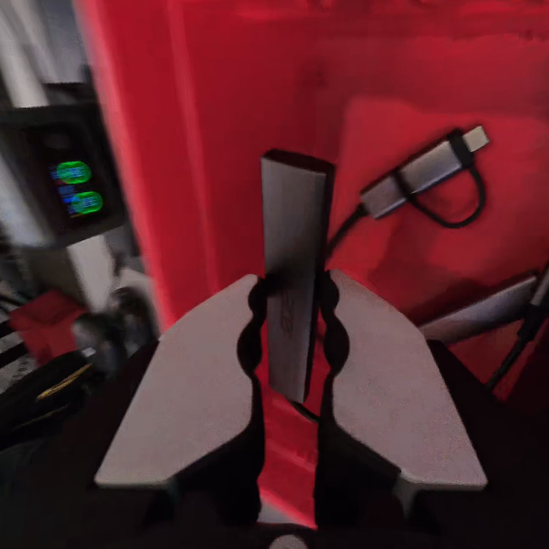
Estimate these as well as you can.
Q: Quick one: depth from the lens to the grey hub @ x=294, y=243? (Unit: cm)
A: 11.8 centimetres
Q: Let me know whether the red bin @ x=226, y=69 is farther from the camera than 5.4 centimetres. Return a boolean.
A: true
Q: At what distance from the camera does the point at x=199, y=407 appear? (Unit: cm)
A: 7.4 centimetres
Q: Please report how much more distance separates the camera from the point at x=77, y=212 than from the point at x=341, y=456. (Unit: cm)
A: 17.0 centimetres
